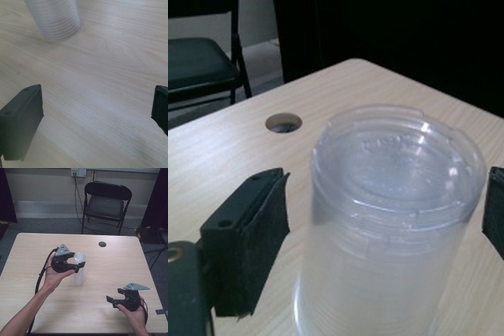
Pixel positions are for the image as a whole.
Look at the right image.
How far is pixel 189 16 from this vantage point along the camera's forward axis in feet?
2.928

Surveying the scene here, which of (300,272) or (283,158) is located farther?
(283,158)

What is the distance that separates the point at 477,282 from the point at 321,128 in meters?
0.265

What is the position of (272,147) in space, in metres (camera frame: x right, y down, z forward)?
(-0.078, -0.025, 0.383)

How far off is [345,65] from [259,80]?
1.256 meters

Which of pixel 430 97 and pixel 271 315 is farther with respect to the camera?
pixel 430 97

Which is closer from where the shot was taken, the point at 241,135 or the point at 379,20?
the point at 241,135

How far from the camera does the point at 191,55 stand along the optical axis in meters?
1.096

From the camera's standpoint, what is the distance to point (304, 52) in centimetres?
147.8

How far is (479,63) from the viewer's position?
0.904m

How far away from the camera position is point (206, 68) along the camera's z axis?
103.4cm

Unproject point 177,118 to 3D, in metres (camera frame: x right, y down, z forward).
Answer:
(-0.727, -0.228, 1.440)

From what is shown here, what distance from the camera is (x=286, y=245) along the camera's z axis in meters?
0.280

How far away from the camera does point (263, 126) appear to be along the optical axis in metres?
0.416

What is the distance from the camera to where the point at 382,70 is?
56.2 centimetres

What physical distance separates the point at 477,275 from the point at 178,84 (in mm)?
994

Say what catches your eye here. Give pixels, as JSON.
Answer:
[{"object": "upturned cup", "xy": [388, 210]}]

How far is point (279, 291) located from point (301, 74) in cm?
143.0
